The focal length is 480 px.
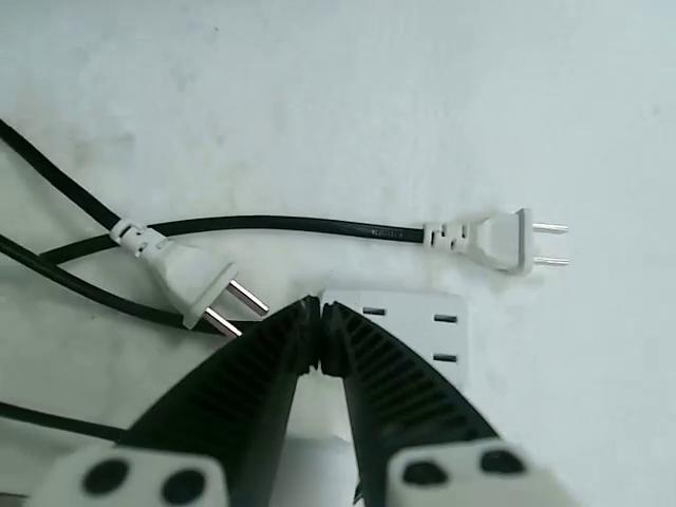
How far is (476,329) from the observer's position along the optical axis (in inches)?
6.85

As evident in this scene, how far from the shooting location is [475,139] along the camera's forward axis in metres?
0.20

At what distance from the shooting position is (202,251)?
0.499 feet

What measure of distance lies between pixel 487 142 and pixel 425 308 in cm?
8.5

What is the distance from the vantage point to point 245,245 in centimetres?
16.9

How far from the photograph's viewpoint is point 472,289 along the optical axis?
17.8 cm

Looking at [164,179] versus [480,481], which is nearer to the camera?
[480,481]

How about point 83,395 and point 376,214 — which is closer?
point 83,395

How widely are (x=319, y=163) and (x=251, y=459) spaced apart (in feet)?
0.40

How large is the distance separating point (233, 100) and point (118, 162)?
0.05m

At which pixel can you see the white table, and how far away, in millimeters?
(317, 94), 191 millimeters

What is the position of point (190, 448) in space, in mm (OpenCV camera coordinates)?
(-23, 33, 80)

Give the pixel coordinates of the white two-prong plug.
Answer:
(196, 278)

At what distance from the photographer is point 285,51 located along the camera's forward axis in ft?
0.64

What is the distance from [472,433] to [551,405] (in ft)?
0.34

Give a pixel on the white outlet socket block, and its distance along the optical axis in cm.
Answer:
(417, 322), 15.0 cm

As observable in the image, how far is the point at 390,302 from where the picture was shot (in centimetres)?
15.2

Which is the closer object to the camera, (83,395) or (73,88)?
(83,395)

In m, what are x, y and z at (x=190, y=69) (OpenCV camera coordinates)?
(-0.055, -0.069, 0.186)

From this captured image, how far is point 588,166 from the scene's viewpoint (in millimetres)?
201
